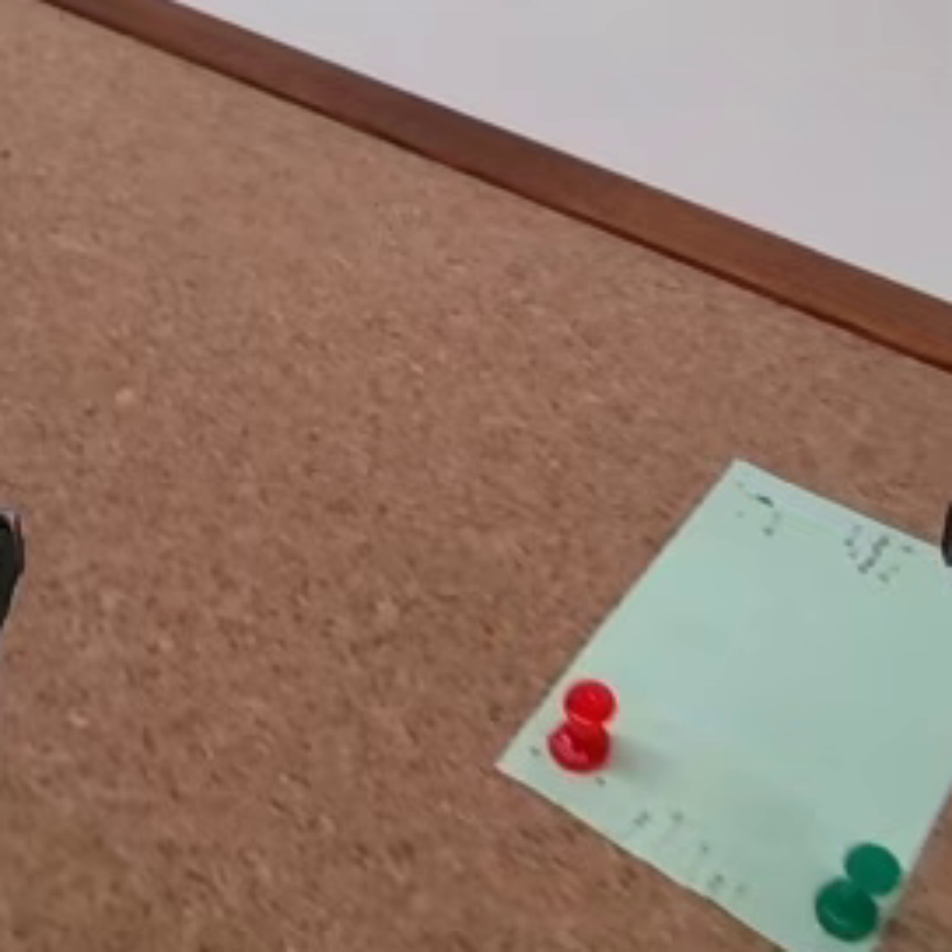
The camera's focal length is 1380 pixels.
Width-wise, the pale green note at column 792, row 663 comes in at 0.048m.
